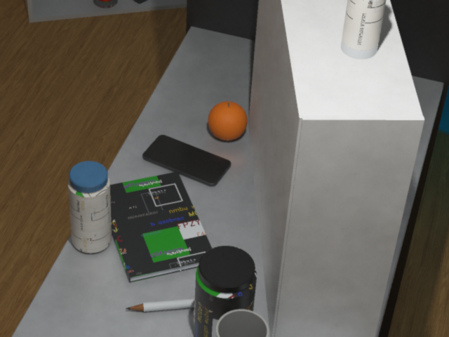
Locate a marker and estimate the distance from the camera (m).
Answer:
[164, 305], 1.685 m

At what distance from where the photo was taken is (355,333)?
64.53 inches

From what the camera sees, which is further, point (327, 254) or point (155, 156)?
point (155, 156)

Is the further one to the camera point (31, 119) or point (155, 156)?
point (31, 119)

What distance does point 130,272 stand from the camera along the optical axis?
1730mm

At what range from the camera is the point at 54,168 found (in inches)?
125.37

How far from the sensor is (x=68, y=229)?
300.6 cm

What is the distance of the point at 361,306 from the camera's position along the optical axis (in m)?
1.596

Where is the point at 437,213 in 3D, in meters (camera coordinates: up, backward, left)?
(-0.130, -3.123, -0.613)

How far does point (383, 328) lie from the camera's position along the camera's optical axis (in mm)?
2679

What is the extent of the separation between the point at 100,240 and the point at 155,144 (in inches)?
10.80

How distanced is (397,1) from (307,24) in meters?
0.620

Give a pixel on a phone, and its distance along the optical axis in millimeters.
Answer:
[186, 160], 1935 millimeters

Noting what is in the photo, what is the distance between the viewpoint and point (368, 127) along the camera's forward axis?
4.449 ft

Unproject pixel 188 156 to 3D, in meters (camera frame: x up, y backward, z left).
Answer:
(0.021, -1.942, 0.065)

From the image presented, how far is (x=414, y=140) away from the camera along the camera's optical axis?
1376mm

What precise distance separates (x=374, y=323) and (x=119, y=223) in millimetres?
461

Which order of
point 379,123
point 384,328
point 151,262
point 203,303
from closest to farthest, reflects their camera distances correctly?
point 379,123
point 203,303
point 151,262
point 384,328

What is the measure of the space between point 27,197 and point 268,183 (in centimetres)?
153.6
